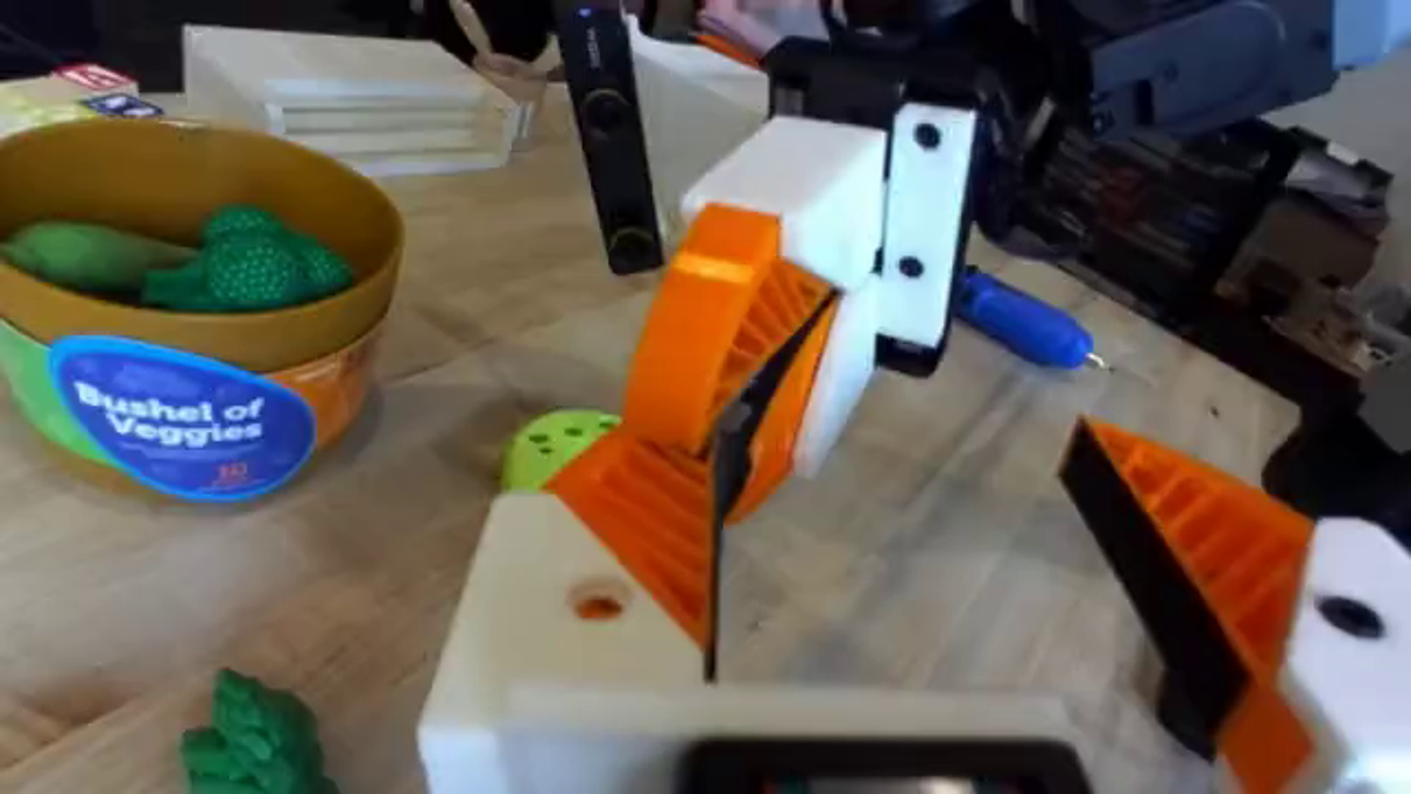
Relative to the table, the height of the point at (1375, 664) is 22.4 cm.
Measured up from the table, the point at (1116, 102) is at 23.7 cm.
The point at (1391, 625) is 22.5 cm above the table.
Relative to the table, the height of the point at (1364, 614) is 22.4 cm.
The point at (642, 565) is 20.2 cm above the table.
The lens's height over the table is 26.7 cm.
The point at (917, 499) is 0.0 cm above the table.
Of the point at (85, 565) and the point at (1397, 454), the point at (1397, 454) is higher.
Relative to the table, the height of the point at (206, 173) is 7.9 cm.
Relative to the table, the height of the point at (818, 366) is 15.6 cm.
